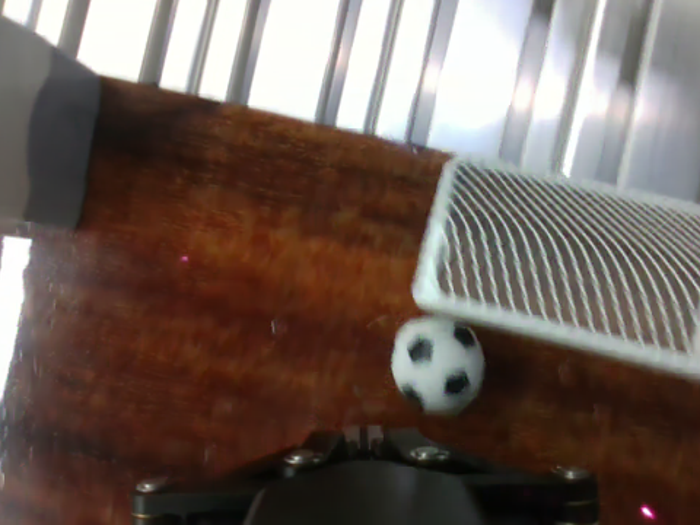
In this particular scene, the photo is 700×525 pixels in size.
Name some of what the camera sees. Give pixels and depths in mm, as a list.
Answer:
- soccer ball (438,363): 240 mm
- goal (605,277): 260 mm

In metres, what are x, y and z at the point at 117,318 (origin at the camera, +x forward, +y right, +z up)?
(0.289, -0.100, -0.024)

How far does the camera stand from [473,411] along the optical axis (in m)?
0.27

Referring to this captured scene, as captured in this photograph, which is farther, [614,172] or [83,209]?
[83,209]

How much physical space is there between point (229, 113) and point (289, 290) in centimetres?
8.2

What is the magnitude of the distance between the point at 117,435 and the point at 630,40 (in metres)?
0.27

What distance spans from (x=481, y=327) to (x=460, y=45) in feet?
0.39

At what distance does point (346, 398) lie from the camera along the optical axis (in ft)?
0.91

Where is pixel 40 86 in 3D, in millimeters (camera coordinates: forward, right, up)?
(250, -115, 65)

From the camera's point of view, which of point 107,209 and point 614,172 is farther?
point 107,209

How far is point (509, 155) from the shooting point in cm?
27.5

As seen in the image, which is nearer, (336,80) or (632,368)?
(632,368)

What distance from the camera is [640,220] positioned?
25.8 centimetres

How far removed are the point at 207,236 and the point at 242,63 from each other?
0.08 meters

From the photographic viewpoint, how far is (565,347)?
0.27 meters

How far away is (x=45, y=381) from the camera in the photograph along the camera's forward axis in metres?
0.29

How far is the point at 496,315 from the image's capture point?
8.09 inches

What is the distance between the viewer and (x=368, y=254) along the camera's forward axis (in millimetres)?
277
